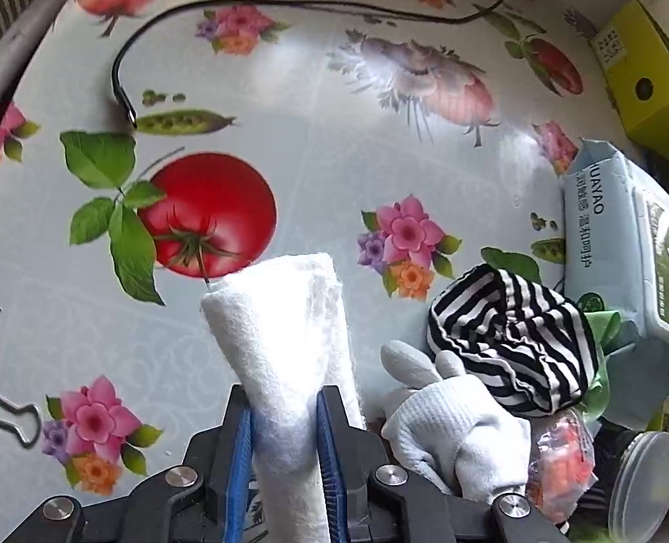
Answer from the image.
Estimate, in the real 3D scene, the distance from pixel (184, 235) to pixel (469, 364). No need to be exact. Around 15 cm
How far from the camera would you say pixel (170, 119) is? No need to be exact. Around 20 cm
How far from the camera would you say pixel (328, 341) is? No need to be exact. Around 12 cm
What distance separates pixel (170, 119) from pixel (328, 341)? No need to be exact. Around 16 cm
Given pixel (130, 513) and pixel (469, 364), return the one closer to the camera. Pixel (130, 513)
depth of pixel (427, 403)
No need to be exact. Around 15 cm
I'd like to know the distance between pixel (427, 403) and pixel (26, 120). No need to be exact. Around 25 cm
